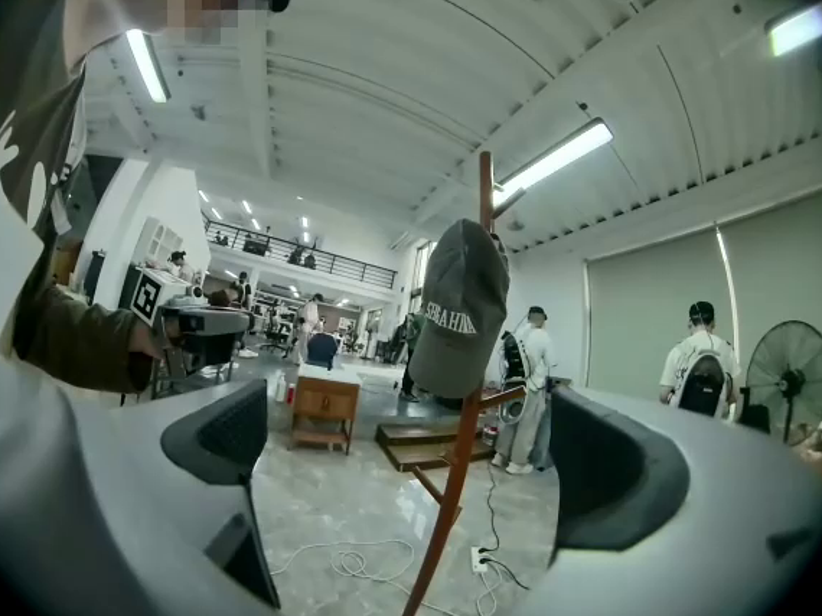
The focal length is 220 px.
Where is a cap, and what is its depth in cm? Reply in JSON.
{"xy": [465, 289], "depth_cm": 31.2}
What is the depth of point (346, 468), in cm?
157.2
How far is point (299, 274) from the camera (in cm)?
546.8
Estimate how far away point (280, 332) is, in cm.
501.4
